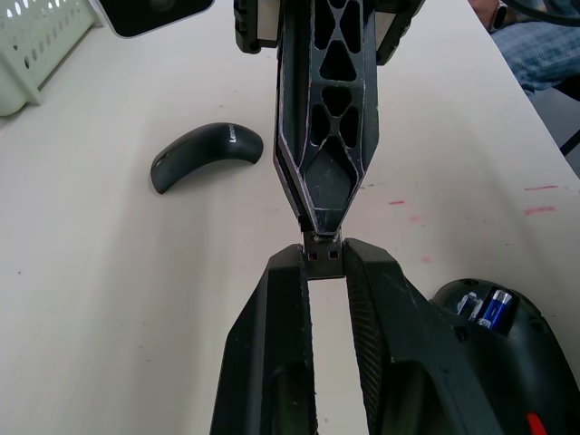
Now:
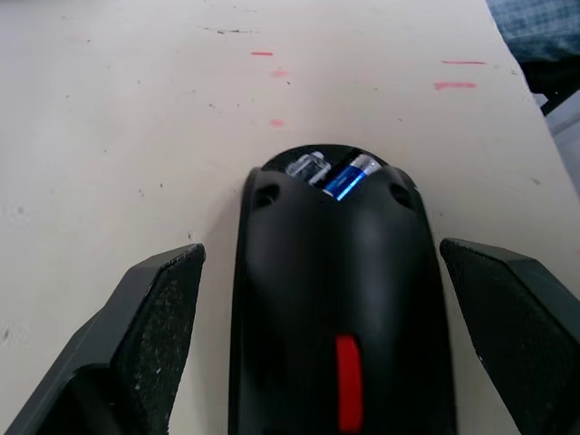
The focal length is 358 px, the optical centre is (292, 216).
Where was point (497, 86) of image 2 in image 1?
[571, 206]
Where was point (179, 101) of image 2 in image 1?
hidden
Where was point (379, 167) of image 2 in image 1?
[510, 297]
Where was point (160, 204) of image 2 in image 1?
hidden
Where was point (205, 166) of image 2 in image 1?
hidden
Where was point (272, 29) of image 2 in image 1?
[396, 179]
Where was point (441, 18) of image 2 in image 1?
[515, 148]
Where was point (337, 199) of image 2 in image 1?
[495, 327]
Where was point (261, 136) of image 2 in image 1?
[420, 272]
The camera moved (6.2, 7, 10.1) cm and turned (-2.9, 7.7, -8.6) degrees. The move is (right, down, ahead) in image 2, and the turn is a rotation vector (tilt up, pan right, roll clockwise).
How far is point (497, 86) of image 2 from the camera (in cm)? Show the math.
Match in image 1: (571, 206)
Lens distortion: small
Corrected for the turn = (571, 206) rotated by (2.9, -7.7, 8.6) degrees = (501, 224)
Parallax in y = 224 - 86 = 138 px
Pixels from centre = 224 - 216 = 8 px
Depth = (focal length * move down - pixels from centre * move ahead) / parallax = (358 * 7 - 8 * 10.1) / 138 = (2506 - 80.8) / 138 = 2425.2 / 138 = 17.6 cm
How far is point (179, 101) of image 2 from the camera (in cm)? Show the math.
Match in image 1: hidden, so can't triangulate
Depth by eye ≈ 16.6 cm
